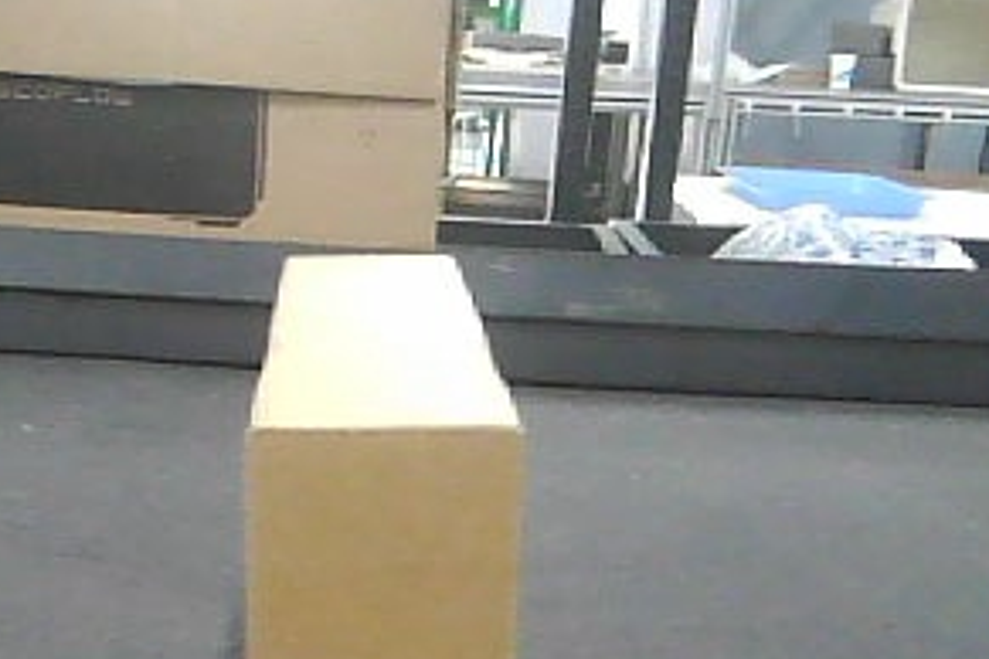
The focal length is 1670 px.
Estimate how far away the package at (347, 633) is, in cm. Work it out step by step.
Real size ~ 5.0 cm
Endpoints: (246, 633), (518, 633)
Apparent size = 518 - 246 = 272 px
Distance from the camera = focal length * real size / apparent size = 1670 * 5.0 / 272 = 30.7 cm
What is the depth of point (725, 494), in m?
0.819
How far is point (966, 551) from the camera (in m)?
0.750
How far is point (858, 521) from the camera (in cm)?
78.4
